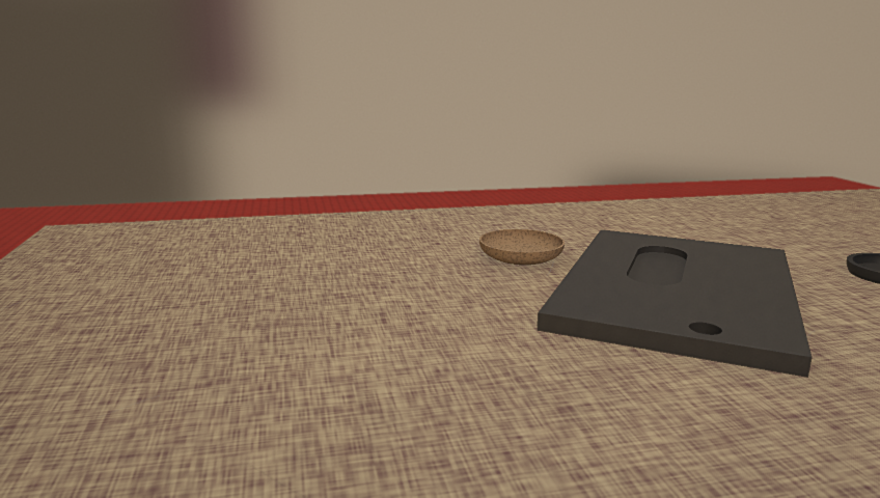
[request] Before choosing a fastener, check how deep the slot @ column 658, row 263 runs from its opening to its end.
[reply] 0.5 cm
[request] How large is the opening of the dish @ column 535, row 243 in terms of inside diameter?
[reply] 5.8 cm
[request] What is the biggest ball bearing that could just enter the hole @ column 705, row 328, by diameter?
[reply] 1.6 cm
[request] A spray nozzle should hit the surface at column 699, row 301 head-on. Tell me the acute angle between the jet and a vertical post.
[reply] 0 deg
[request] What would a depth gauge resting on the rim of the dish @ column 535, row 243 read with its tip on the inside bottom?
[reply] 0.9 cm
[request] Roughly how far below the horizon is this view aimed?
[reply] 17 deg
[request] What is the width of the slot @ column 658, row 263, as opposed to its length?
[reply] 3.3 cm
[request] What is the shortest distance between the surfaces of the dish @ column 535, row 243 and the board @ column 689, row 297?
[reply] 1.5 cm
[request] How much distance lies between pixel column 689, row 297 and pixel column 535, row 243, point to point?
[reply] 14.7 cm
